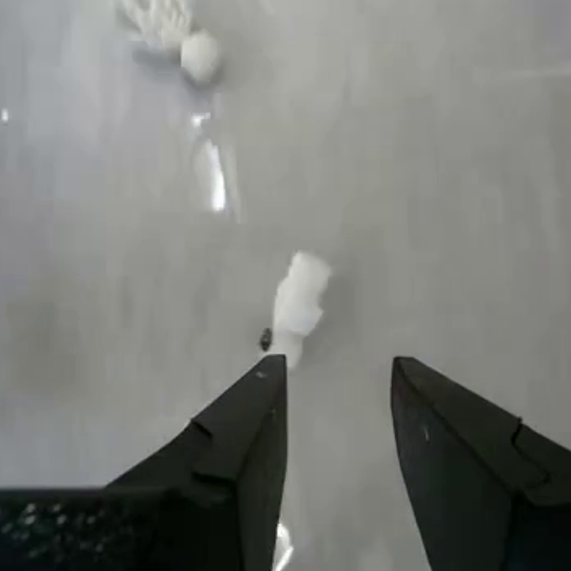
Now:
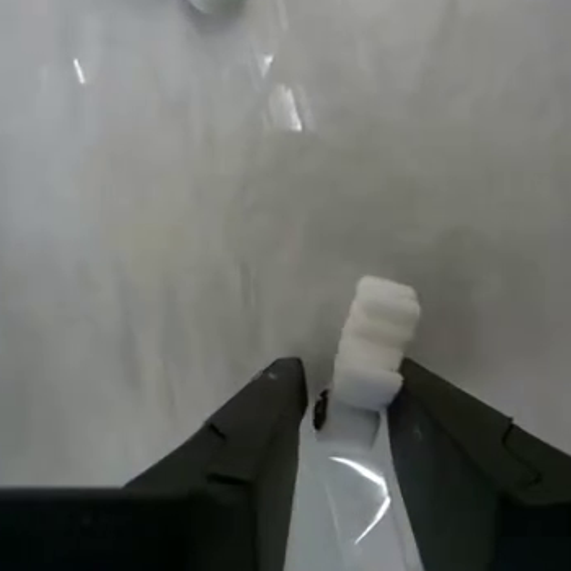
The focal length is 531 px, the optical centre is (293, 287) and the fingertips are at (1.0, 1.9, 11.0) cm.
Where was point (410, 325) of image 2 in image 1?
[325, 281]
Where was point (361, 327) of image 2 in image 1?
[295, 280]
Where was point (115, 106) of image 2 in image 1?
[131, 138]
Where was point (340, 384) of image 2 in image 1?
[279, 318]
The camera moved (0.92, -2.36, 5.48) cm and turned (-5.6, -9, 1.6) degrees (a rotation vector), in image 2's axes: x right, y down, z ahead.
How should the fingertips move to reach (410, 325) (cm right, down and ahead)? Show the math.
In image 1: (325, 281)
Lens distortion: small
Corrected for the turn = (325, 281) rotated by (5.6, 9, -1.6) degrees = (410, 226)
Shift in y = 226 - 325 = -99 px
Pixels from centre = 226 - 287 = -61 px
Depth = (focal length · move down - pixels from centre · move ahead) / shift = (531 · (-2.36) - (-61) · 5.48) / (-99) = (-1253.16 - (-334.28)) / (-99) = -918.88 / (-99) = 9.3 cm
Right of the camera = (x - centre x) · depth / focal length = (410 - 293) · 9.3 / 531 = 2.0 cm
Down from the camera = (y - centre y) · depth / focal length = (325 - 287) · 9.3 / 531 = 0.7 cm
From the fingertips = (right, down, depth) - fingertips = (2.0, 0.7, 9.3) - (1.0, 1.9, 11.0) = (1.0, -1.2, -1.7) cm
Between the fingers? maybe
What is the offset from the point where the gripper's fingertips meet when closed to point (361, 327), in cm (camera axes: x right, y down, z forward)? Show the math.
In image 1: (295, 280)
Lens distortion: small
Corrected for the turn = (295, 280) rotated by (5.6, 9, -1.6) degrees = (379, 226)
Shift in y = 226 - 327 = -101 px
Pixels from centre = 226 - 287 = -61 px
Depth = (focal length · move down - pixels from centre · move ahead) / shift = (531 · (-2.36) - (-61) · 5.48) / (-101) = (-1253.16 - (-334.28)) / (-101) = -918.88 / (-101) = 9.1 cm
Right of the camera = (x - centre x) · depth / focal length = (361 - 293) · 9.1 / 531 = 1.2 cm
Down from the camera = (y - centre y) · depth / focal length = (327 - 287) · 9.1 / 531 = 0.7 cm
From the fingertips = (right, down, depth) - fingertips = (1.2, 0.7, 9.1) - (1.0, 1.9, 11.0) = (0.2, -1.2, -1.9) cm
Between the fingers? maybe
